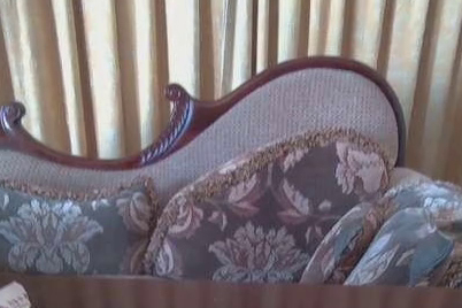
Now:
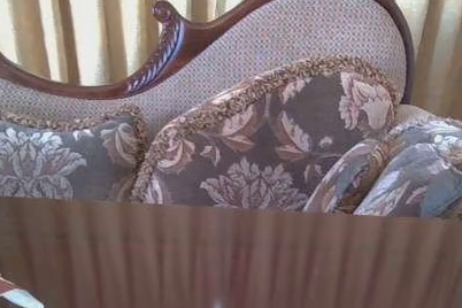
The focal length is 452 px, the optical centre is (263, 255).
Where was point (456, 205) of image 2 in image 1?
[442, 265]
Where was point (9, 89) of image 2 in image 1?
[35, 164]
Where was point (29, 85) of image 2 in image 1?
[52, 160]
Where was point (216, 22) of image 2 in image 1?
[222, 100]
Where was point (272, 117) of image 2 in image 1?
[274, 185]
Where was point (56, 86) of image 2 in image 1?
[77, 160]
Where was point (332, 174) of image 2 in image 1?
[330, 236]
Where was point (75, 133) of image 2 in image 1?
[93, 203]
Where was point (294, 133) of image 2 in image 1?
[295, 199]
